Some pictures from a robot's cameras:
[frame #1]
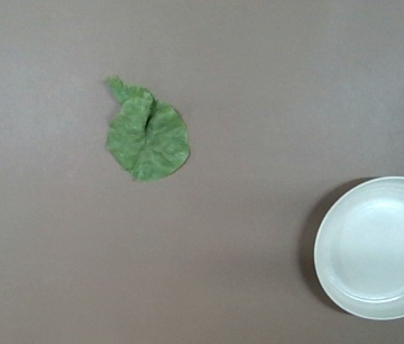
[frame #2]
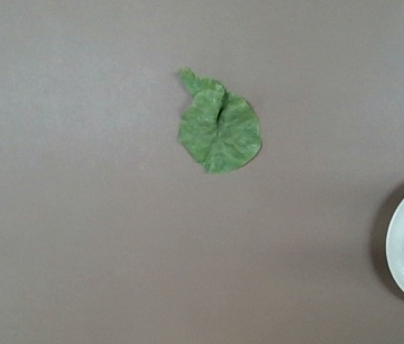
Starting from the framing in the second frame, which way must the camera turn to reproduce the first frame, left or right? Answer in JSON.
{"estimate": "right"}
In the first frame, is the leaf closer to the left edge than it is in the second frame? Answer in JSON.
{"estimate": "yes"}
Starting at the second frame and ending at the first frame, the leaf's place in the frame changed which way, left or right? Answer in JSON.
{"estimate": "left"}
